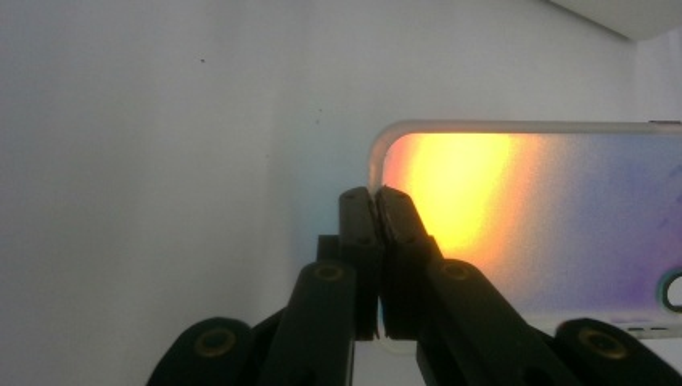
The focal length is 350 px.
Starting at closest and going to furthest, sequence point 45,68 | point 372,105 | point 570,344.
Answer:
point 570,344, point 45,68, point 372,105

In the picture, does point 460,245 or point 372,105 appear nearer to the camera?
point 460,245

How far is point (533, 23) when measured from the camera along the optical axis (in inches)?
9.08

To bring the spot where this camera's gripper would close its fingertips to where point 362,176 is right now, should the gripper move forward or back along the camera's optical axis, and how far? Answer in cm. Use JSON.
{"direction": "forward", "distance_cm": 5.7}

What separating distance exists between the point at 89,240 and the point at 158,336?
0.04 meters

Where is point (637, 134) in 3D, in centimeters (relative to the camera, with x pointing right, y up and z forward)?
(8.2, 1.6, 9.6)

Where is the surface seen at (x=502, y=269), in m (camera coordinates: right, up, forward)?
(0.048, -0.023, 0.102)

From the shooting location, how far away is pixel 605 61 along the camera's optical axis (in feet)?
0.83

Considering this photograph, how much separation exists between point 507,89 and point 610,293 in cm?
14.2

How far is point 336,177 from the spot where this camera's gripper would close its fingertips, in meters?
0.06

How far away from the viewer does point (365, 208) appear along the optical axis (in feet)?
0.29

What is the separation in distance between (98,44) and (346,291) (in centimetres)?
14.3

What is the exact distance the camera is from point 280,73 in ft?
0.53

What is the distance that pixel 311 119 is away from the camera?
0.539ft

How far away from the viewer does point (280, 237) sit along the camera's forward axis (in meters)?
0.15

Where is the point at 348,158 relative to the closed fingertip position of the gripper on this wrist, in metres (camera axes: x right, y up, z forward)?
(-0.005, 0.023, 0.056)

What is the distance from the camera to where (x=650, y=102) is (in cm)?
26.7

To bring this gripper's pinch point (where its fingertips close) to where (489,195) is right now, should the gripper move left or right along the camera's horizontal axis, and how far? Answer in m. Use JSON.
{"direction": "right", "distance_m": 0.032}

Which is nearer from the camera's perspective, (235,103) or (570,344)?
(570,344)

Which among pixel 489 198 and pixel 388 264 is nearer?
pixel 388 264

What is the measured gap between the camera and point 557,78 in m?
0.23

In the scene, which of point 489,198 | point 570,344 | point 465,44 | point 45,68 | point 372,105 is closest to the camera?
point 570,344

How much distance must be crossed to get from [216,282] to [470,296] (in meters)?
0.11

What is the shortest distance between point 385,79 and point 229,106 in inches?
3.19

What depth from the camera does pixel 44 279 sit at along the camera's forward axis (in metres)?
0.12

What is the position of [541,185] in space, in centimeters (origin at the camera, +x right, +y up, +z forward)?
(5.6, 0.2, 9.6)

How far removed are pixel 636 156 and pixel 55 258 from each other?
18.7 cm
